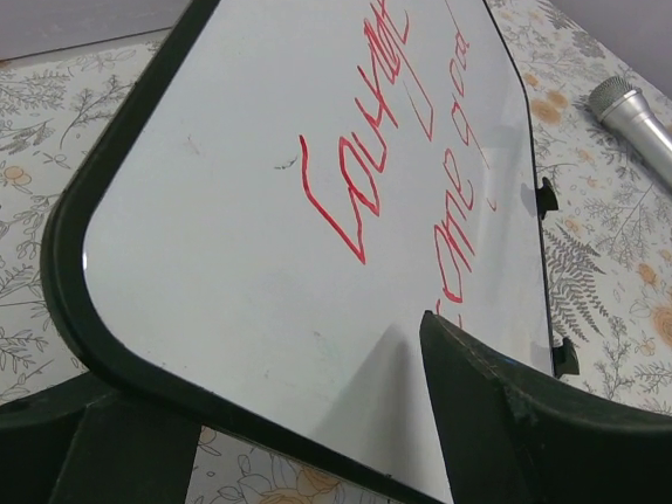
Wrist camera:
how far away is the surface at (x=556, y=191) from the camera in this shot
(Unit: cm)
45.1 cm

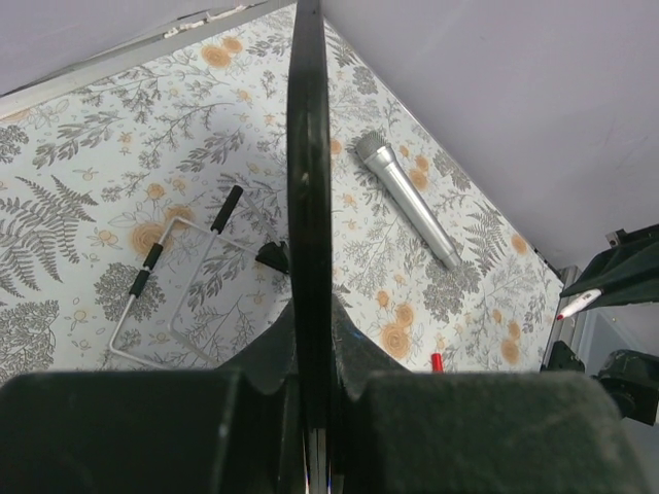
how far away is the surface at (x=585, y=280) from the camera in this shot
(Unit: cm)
39.0 cm

